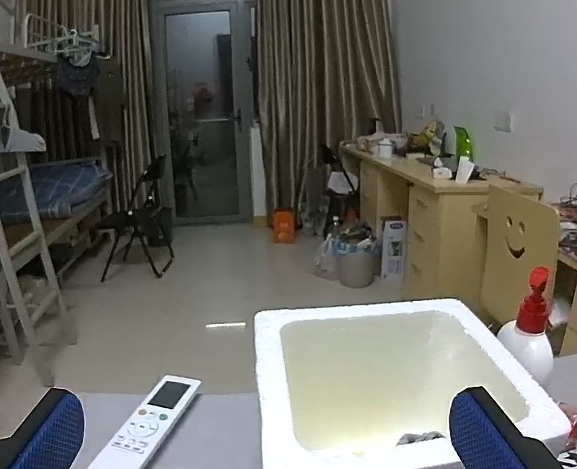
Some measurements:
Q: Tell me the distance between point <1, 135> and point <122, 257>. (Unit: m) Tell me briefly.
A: About 1.64 meters, straight-line.
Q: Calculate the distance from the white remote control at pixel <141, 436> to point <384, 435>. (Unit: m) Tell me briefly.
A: I'd say 0.23 meters.
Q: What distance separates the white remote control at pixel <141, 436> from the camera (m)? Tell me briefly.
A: It's about 0.39 meters away.
